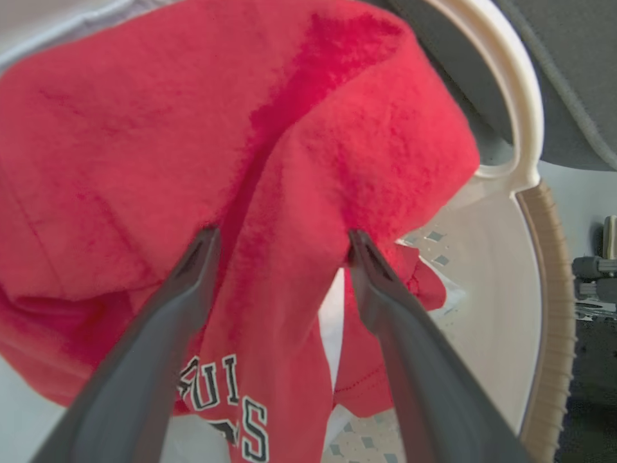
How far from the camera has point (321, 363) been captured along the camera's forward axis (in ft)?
0.401

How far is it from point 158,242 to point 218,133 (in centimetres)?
4.0

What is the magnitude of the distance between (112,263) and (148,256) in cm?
1.2

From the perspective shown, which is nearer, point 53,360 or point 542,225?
point 53,360

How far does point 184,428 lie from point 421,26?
1.146ft

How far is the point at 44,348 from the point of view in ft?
0.294

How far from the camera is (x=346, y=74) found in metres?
0.099

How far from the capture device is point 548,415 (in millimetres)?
125

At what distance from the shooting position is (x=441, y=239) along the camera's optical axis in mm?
171

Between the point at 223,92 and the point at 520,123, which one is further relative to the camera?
the point at 520,123

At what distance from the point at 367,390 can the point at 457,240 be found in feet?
0.280

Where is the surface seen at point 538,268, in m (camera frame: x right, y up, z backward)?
(0.101, -0.016, -0.146)

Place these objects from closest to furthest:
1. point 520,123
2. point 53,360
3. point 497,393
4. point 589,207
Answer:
point 53,360, point 520,123, point 497,393, point 589,207

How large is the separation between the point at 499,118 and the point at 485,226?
22.3 cm

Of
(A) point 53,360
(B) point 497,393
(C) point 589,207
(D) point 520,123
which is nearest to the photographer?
(A) point 53,360

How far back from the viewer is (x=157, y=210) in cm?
9.6

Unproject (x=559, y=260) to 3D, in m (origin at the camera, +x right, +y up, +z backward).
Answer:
(0.104, -0.012, -0.139)

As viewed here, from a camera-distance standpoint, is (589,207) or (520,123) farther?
(589,207)

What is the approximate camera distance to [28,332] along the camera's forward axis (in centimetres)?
8.7

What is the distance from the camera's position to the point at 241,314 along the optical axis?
105mm

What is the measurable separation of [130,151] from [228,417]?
0.098 m

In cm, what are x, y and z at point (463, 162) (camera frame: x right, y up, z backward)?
(5.0, 2.2, -10.5)

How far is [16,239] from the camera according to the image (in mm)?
83
